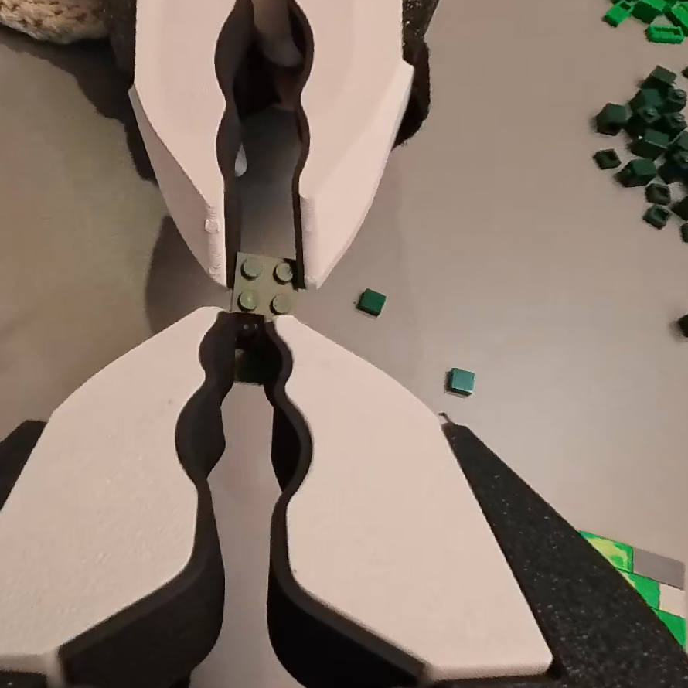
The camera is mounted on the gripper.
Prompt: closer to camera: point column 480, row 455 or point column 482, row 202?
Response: point column 480, row 455

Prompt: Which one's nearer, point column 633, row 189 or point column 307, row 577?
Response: point column 307, row 577

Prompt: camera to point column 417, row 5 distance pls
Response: 153 mm

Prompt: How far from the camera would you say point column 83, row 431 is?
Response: 87 mm

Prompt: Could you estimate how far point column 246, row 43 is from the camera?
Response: 166 mm

